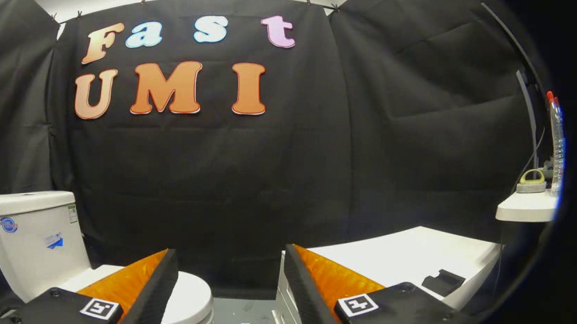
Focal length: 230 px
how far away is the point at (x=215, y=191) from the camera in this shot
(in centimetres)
104.4 centimetres

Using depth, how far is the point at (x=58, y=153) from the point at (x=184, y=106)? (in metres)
0.895 metres

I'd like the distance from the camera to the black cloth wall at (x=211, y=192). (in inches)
40.9 inches

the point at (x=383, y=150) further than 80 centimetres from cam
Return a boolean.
True

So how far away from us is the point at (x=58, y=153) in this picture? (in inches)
33.3 inches

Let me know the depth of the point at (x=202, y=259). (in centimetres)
101.3 centimetres

